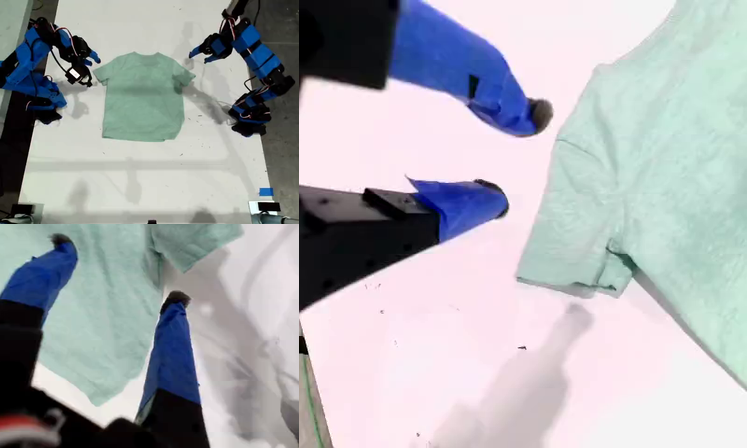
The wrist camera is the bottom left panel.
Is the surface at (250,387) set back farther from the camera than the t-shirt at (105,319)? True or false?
false
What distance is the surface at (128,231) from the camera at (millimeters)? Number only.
300
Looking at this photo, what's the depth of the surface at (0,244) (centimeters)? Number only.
39.1
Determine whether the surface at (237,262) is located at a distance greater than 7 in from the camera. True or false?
true
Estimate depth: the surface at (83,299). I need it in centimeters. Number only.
35.9
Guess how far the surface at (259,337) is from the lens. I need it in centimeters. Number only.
28.5
